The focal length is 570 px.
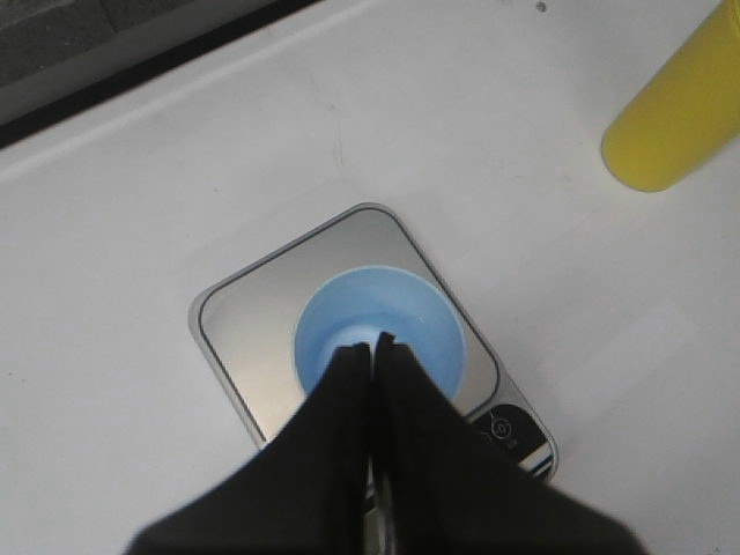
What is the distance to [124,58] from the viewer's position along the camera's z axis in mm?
378

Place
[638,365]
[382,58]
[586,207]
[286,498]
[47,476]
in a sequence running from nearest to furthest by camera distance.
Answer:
[286,498]
[47,476]
[638,365]
[586,207]
[382,58]

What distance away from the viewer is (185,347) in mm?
351

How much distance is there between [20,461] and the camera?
321mm

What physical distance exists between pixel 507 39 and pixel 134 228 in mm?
318

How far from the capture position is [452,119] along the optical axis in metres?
0.43

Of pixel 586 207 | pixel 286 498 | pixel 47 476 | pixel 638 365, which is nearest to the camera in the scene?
pixel 286 498

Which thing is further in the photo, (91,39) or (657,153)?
(657,153)

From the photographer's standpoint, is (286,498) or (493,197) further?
(493,197)

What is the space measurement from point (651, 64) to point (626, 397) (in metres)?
0.27

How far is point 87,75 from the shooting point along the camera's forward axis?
36.6cm

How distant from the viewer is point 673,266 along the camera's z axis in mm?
403

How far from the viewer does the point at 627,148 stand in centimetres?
39.6

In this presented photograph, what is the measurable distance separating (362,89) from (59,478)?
1.049 feet

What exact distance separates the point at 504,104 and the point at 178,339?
0.29 m

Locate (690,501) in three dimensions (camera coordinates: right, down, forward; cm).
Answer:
(19.5, 15.2, 34.7)

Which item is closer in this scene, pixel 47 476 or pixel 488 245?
pixel 47 476

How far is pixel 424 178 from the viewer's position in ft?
1.34

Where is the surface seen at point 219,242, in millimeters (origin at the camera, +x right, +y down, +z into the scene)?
(-100, -6, 376)

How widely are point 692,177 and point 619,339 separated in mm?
146

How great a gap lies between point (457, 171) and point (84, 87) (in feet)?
0.86

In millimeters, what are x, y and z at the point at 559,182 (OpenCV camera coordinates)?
(138, -51, 418)

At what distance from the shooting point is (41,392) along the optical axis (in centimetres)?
33.4
